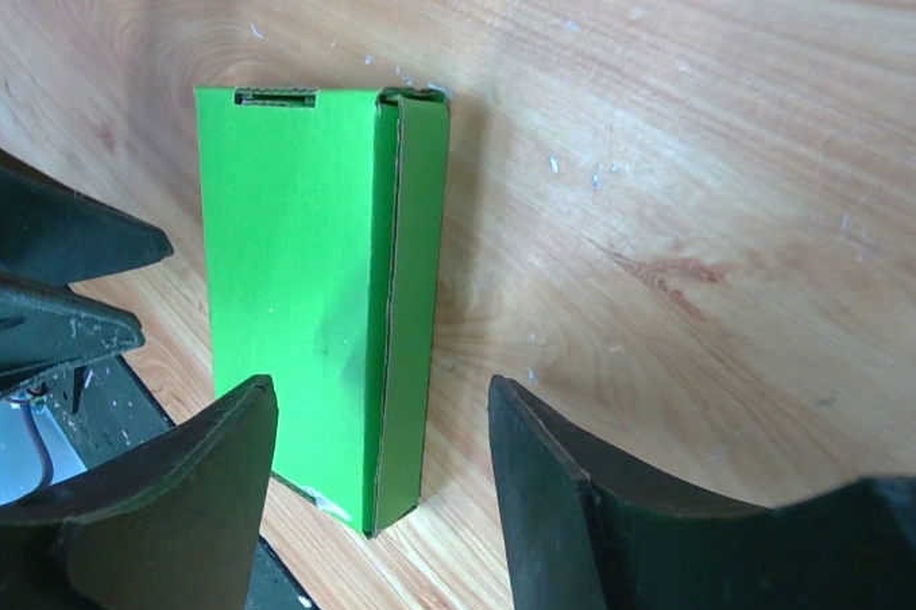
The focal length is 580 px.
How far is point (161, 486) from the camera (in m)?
0.077
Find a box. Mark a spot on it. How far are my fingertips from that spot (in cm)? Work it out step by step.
Where the fingertips would meet: at (358, 390), depth ≈ 14.9 cm
Box: at (321, 158), depth ≈ 14.8 cm
Ahead = object depth - fingertip depth = 14.8 - 14.9 = -0.1 cm
Right of the fingertips ≈ -0.9 cm
Down from the fingertips ≈ -5.9 cm
Distance = sqrt(ahead^2 + right^2 + down^2) = sqrt((-0.1)^2 + (-0.9)^2 + (-5.9)^2) = 6.0 cm
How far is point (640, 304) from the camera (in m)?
0.130
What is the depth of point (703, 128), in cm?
11.3
